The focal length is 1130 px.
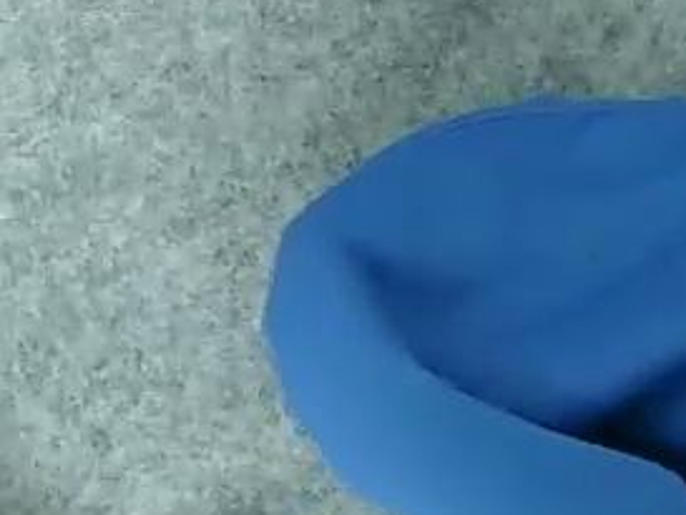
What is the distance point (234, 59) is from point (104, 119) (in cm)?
3.5

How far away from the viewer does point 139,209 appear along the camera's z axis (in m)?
0.280

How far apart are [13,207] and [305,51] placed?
8.2 centimetres

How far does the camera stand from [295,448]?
10.58 inches

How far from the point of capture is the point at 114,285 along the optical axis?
0.277 metres

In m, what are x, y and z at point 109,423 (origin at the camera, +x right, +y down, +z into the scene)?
(-0.057, 0.040, 0.273)

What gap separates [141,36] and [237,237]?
5.6 cm

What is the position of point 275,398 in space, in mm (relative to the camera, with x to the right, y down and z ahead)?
(-16, 33, 271)

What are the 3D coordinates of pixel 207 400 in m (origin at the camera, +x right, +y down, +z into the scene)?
(-0.032, 0.034, 0.272)

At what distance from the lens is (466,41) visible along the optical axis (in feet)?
0.916

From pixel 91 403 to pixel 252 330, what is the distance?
0.044 meters

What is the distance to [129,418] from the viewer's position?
10.73 inches

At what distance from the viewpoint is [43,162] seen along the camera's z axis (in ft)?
0.929

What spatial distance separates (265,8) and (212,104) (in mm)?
26

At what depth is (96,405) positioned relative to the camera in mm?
274

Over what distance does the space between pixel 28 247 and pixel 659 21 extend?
155mm

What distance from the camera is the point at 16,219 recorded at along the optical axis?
11.08 inches

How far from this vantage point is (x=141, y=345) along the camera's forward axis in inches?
10.83
